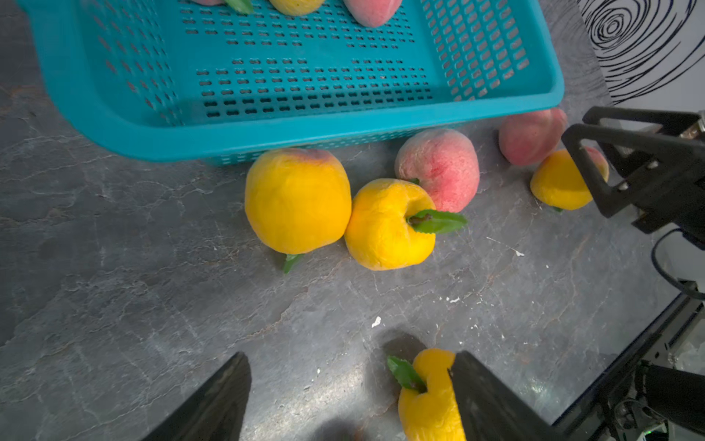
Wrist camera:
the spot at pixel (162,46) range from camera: 19.1 cm
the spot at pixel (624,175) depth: 26.3 cm
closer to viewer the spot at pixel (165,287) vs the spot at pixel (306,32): the spot at pixel (165,287)
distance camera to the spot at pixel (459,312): 27.1 cm
